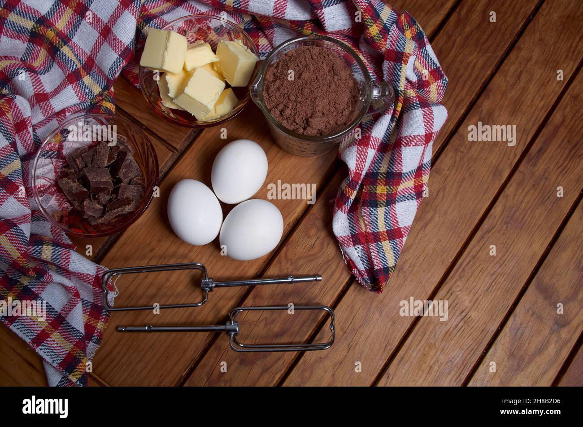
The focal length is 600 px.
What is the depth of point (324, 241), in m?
0.523
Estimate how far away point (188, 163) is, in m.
0.520
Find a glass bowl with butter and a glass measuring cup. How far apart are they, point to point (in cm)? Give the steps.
Glass bowl with butter: at (197, 70), depth ≈ 47.7 cm
Glass measuring cup: at (366, 97), depth ≈ 47.4 cm
Difference in the image plane ≈ 13.6 cm
Depth difference = 47.7 - 47.4 = 0.3 cm
Straight-line distance = √(difference in the image plane² + depth difference²) = √(13.6² + 0.3²) = 13.6 cm
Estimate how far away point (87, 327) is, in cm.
50.6
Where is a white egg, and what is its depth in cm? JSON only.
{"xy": [194, 212], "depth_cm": 48.0}
